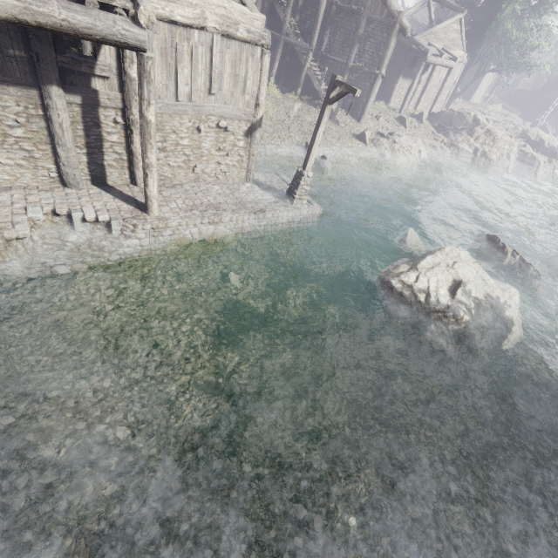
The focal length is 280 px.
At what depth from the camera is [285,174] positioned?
1628cm

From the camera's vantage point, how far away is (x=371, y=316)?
1034 centimetres

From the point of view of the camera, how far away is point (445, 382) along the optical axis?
8.93 m

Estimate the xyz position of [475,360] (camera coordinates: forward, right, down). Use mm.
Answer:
(9688, 6827, 2831)

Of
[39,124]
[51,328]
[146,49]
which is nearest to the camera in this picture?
[146,49]

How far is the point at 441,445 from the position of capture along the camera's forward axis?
734 centimetres

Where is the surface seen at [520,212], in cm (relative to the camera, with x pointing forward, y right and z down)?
(2312, 2005, -553)

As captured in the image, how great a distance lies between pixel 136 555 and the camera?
15.6 ft

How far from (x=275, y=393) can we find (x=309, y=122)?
20.5 metres

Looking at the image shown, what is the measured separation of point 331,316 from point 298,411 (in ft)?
11.8

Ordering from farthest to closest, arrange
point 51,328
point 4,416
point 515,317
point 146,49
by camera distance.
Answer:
point 515,317 > point 51,328 > point 146,49 > point 4,416

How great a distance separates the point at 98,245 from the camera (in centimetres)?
920

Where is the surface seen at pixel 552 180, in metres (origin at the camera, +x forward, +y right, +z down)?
(33.91, 33.22, -12.03)

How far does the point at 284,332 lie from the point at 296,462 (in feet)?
11.7

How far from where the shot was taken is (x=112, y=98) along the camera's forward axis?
28.6 feet

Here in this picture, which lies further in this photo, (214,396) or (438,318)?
(438,318)

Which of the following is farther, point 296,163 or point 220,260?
point 296,163

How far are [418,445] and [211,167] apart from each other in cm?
1231

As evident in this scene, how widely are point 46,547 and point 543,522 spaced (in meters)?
10.2

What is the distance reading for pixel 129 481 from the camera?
215 inches

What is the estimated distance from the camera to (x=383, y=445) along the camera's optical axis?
23.0 ft

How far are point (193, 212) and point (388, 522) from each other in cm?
1048

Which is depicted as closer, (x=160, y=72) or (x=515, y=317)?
(x=160, y=72)
